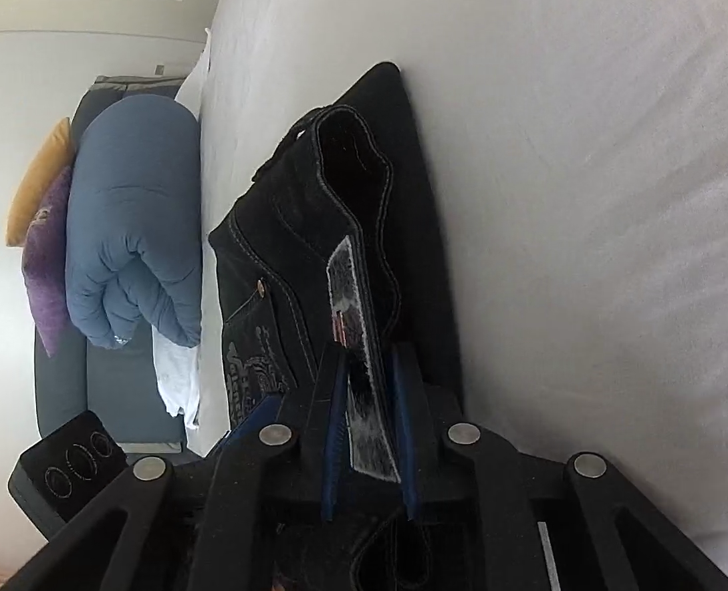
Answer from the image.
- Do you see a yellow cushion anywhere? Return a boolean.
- True
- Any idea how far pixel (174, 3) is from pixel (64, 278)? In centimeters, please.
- Straight line: 214.7 cm.
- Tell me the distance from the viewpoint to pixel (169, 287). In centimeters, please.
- 89.7 cm or so.
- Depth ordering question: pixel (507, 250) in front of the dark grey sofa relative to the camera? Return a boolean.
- True
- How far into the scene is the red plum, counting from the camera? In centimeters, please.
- I don't see a red plum.
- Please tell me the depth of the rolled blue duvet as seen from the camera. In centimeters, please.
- It's about 79.7 cm away.
